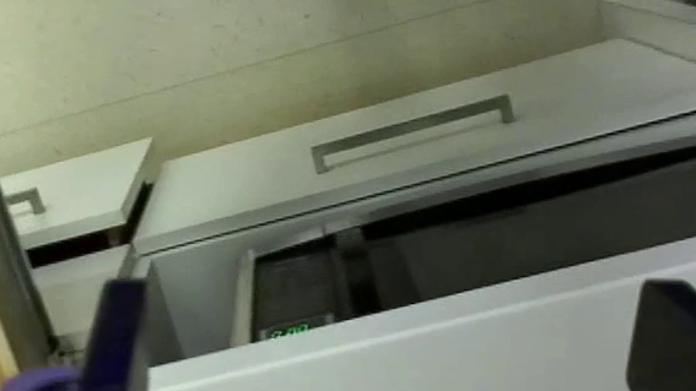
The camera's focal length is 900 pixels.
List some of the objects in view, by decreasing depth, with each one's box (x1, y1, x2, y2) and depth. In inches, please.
1. white cabinet drawer: [0, 139, 152, 249], 45.5 in
2. white cabinet drawer: [32, 245, 133, 351], 37.1 in

